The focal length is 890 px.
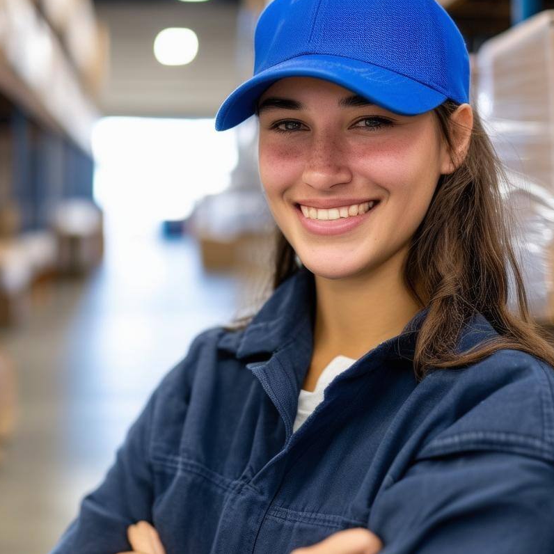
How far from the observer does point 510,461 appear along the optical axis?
3.52ft

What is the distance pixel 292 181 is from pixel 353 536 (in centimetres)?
56

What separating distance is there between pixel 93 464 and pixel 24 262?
14.5ft

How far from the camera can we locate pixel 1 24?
6.52 m

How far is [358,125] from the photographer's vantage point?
1337 millimetres

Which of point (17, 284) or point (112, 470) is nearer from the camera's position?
point (112, 470)

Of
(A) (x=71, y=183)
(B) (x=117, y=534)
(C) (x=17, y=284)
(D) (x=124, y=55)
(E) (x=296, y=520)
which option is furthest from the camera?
(D) (x=124, y=55)

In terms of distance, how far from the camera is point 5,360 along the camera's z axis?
4.47 m

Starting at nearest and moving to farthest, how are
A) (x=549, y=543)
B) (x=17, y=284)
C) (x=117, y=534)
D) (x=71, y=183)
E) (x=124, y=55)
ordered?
(x=549, y=543) → (x=117, y=534) → (x=17, y=284) → (x=71, y=183) → (x=124, y=55)

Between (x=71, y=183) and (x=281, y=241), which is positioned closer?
(x=281, y=241)

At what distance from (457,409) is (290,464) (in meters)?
0.30

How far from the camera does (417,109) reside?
125 cm

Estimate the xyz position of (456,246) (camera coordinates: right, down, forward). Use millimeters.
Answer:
(286, -48, 1427)

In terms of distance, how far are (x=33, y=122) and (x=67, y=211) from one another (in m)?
3.02

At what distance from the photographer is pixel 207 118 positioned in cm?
2241

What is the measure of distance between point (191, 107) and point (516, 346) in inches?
836

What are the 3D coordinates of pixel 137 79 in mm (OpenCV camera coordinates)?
(-3385, -4787, 21449)

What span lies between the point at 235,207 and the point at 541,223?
9.85m

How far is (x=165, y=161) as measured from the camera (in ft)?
80.3

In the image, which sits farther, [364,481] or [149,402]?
[149,402]

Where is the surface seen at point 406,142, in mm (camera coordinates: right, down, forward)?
(193, -200, 1326)

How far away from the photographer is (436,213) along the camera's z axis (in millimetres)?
1436

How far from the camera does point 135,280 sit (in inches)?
485
